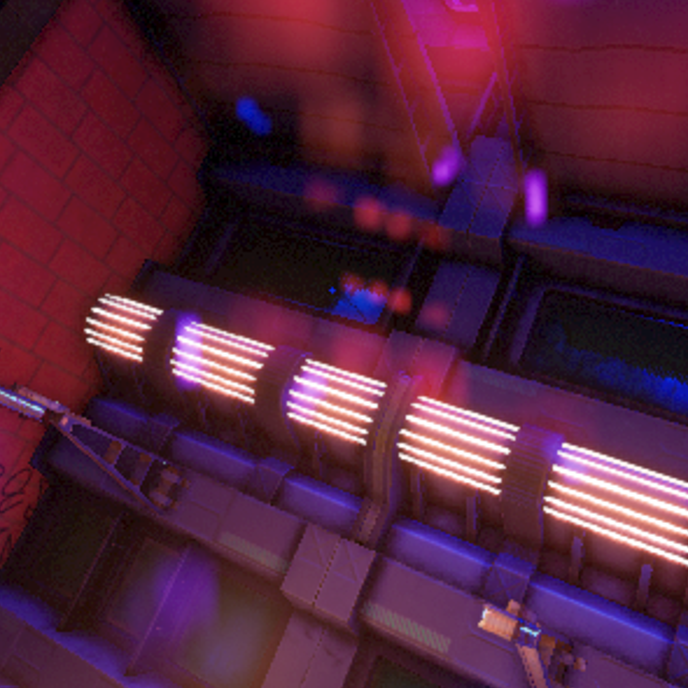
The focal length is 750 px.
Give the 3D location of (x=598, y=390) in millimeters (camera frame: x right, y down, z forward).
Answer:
(2996, 513, 8699)

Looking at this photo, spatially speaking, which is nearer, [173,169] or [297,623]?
[297,623]

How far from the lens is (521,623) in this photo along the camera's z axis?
181 inches

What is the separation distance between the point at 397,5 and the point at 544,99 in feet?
6.16

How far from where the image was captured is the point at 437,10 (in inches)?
444

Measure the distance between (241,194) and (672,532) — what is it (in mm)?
7687

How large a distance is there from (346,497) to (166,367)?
9.38ft

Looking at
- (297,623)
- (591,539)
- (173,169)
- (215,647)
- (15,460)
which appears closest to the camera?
(591,539)

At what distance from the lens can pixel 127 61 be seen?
984 centimetres

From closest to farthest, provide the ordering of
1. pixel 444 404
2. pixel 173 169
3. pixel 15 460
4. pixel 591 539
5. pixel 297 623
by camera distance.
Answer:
pixel 591 539
pixel 444 404
pixel 297 623
pixel 15 460
pixel 173 169

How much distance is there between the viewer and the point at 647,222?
8.64 metres

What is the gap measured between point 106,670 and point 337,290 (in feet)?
17.8

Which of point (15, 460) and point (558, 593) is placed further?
point (15, 460)

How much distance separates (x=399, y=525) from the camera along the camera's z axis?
8.75 m

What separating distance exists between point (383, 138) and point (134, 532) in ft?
20.2

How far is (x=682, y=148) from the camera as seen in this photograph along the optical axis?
752cm

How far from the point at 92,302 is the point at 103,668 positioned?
457cm

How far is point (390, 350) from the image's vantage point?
30.0 feet

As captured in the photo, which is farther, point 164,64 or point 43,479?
point 43,479

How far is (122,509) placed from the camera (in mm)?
9990

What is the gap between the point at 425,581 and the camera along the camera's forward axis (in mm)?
8106

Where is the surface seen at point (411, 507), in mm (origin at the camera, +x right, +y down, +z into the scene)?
(812, 1853, 8925)

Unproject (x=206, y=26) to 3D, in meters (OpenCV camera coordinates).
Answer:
(-1.76, -4.11, 9.32)
